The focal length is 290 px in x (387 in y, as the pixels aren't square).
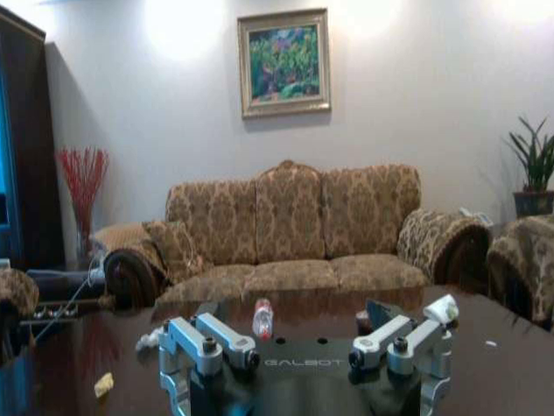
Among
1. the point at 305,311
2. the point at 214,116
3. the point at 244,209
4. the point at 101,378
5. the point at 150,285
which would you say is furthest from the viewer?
the point at 214,116

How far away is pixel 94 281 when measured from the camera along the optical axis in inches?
71.14

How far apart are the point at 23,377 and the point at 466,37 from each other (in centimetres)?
320.3

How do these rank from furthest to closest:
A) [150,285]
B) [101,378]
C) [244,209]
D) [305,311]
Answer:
[244,209], [150,285], [305,311], [101,378]

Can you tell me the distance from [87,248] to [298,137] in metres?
2.003

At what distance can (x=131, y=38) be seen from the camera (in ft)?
8.588

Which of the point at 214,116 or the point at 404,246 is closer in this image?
the point at 404,246

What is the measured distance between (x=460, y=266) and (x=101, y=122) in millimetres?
3017

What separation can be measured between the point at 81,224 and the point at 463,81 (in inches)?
135.74

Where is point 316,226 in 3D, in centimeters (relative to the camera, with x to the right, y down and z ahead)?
(30.9, 10.8, 223.3)

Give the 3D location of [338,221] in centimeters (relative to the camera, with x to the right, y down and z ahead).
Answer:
(47.5, 7.6, 219.7)

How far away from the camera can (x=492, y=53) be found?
2389mm

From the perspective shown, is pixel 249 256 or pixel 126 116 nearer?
pixel 249 256

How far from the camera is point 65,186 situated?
8.828 ft

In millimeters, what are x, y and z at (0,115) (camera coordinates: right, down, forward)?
(-2178, -547, 2238)

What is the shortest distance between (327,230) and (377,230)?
0.377 m

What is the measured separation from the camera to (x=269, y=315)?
92.6 centimetres

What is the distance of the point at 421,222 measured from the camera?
188.2 cm

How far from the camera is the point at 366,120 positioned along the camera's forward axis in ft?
8.232

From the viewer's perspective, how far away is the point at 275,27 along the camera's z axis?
2493 mm

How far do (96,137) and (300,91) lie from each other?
6.347 feet

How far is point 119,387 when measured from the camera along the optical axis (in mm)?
742

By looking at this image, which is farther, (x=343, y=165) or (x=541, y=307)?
(x=343, y=165)
